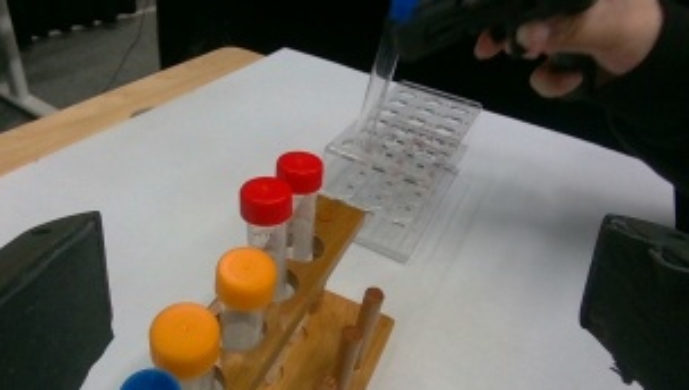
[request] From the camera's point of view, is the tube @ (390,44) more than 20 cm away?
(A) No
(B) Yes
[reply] (B) Yes
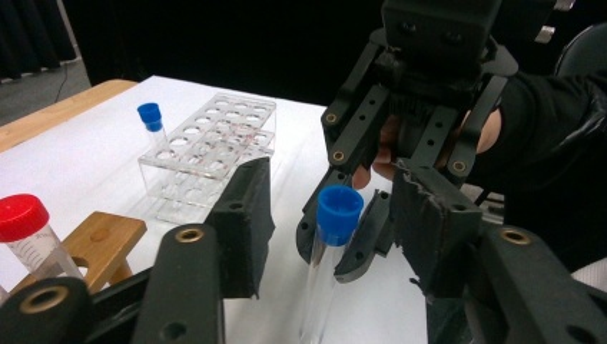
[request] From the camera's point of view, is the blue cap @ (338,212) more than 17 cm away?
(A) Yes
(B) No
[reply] (B) No
